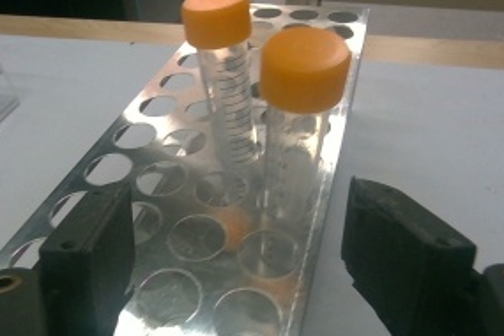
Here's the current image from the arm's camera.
### How wide does the hand have to open to take the cap near 305,52 (mm)? Answer in JSON.
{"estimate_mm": 19}

### What distance is the cap near 305,52 from the camera at (mm)? Answer in JSON.
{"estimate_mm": 87}

